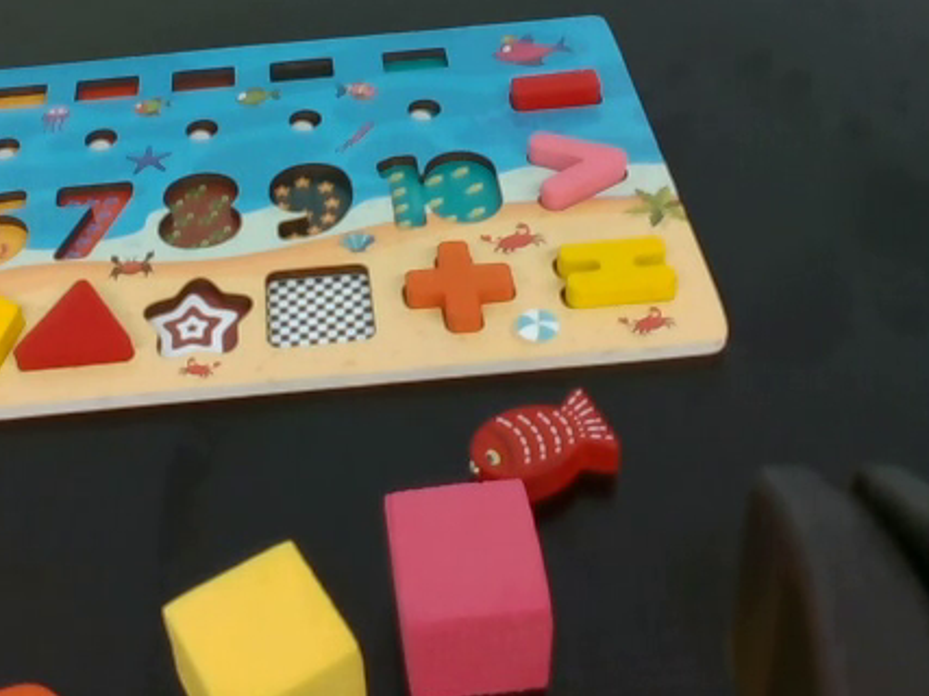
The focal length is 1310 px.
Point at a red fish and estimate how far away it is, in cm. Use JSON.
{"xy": [542, 444], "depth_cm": 40.4}
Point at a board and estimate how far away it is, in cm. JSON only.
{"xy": [645, 316], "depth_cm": 44.8}
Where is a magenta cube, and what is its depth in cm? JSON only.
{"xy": [471, 586], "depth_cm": 33.7}
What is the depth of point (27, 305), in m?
0.466
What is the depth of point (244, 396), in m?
0.436
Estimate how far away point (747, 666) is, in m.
0.113
